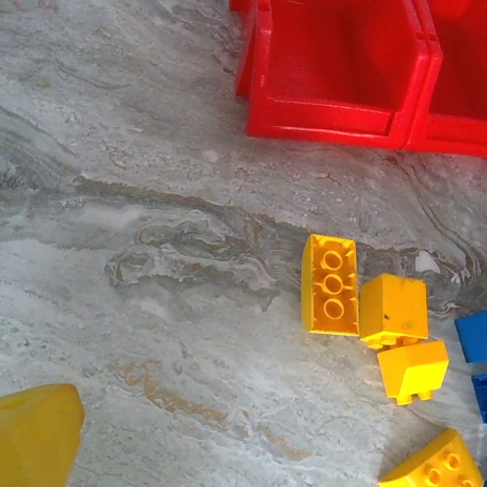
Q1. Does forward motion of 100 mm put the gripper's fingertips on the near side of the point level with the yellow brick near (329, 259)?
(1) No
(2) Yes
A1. (2) Yes

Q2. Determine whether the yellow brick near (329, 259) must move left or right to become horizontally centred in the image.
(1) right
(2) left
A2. (2) left

